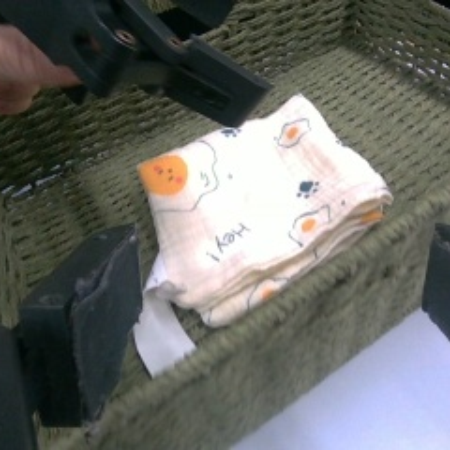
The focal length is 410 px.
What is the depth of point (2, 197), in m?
0.32
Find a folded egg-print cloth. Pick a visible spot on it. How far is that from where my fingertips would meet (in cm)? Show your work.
Where the fingertips would meet: at (280, 248), depth: about 11.2 cm
Folded egg-print cloth: at (265, 212), depth: about 26.9 cm
Forward = object depth - fingertip depth = 26.9 - 11.2 = 15.7 cm
Right of the fingertips: about 0.2 cm
Down from the fingertips: about -1.4 cm
Total distance = sqrt(forward^2 + right^2 + down^2) = sqrt(15.7^2 + 0.2^2 + (-1.4)^2) = 15.8 cm
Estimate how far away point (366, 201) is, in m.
0.24
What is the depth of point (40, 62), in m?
0.16
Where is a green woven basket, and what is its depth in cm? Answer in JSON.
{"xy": [338, 310], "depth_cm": 15.3}
